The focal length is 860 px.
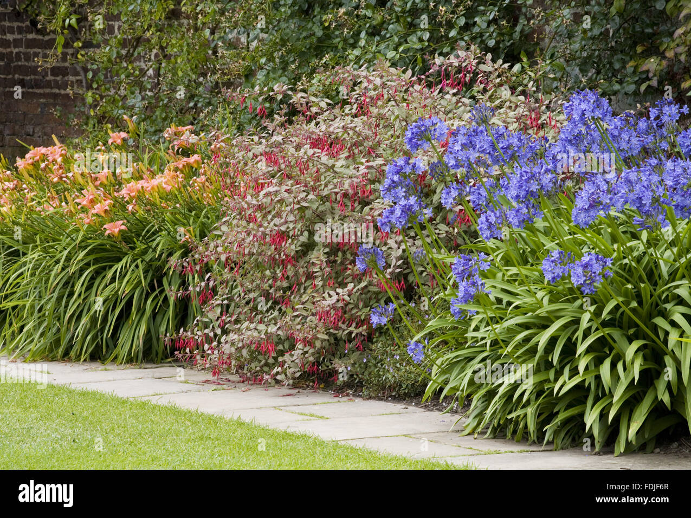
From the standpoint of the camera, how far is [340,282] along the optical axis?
5.50 meters

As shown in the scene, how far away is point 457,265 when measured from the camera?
3.90 meters

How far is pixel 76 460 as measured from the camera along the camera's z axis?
3476mm

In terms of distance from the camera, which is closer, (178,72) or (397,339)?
(397,339)

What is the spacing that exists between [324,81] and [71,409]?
4107 millimetres

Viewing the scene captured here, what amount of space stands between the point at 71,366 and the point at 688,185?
450 cm

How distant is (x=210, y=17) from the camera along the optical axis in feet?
31.8

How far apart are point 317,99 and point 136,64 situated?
7070mm

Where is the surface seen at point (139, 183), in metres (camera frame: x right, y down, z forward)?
(-1.66, -0.61, 6.95)

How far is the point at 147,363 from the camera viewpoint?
638cm

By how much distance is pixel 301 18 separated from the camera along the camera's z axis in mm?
8780

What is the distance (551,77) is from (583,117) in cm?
348

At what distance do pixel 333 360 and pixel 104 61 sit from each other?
25.0ft

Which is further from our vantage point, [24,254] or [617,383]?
[24,254]

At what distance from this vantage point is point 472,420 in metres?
4.10

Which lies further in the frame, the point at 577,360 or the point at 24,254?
the point at 24,254

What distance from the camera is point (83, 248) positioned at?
6.68 m

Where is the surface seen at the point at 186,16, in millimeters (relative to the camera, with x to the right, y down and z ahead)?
(-2155, -3291, 11675)

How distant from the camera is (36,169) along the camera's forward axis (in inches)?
329

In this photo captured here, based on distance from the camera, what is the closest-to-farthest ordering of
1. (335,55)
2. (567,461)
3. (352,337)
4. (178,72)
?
(567,461) → (352,337) → (335,55) → (178,72)

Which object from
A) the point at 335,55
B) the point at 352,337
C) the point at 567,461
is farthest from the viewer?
the point at 335,55

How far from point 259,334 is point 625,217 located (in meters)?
2.45
